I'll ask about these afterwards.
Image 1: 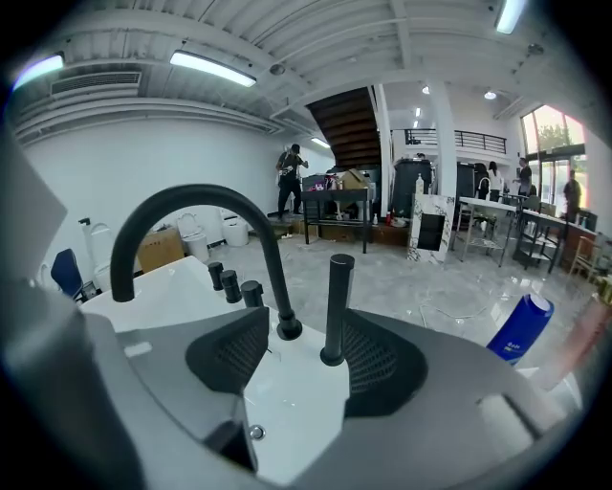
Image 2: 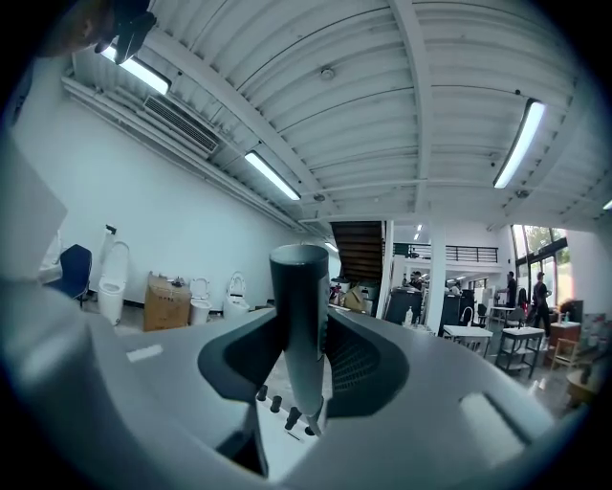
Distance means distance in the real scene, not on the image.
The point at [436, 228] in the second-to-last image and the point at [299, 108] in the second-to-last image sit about 324 centimetres from each other.
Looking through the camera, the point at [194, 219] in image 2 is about 225 centimetres away.
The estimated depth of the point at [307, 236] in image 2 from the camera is 533 centimetres.
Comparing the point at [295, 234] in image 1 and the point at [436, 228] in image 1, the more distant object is the point at [295, 234] in image 1.
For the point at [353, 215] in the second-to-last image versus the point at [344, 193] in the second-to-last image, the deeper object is the point at [353, 215] in the second-to-last image.
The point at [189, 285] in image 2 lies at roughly 214 centimetres from the camera.
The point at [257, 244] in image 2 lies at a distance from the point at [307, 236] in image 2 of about 227 centimetres.
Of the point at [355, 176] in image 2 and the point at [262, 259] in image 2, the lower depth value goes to the point at [355, 176] in image 2.
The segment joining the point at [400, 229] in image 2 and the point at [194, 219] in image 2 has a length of 820 centimetres.
